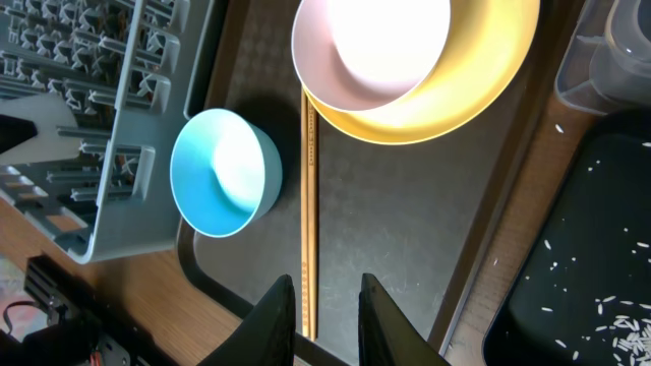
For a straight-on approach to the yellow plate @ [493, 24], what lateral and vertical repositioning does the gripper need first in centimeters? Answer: 12.3 centimetres right, 7.6 centimetres up.
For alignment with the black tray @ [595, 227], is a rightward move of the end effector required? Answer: Yes.
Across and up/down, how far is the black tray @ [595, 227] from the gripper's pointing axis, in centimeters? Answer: 18.3 centimetres right, 4.8 centimetres down.
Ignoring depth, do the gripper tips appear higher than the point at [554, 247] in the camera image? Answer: No.
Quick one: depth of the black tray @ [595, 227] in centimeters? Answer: 22.0 centimetres.
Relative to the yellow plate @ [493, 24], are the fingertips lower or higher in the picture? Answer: Lower.
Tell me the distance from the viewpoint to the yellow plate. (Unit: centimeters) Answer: 23.8 centimetres.
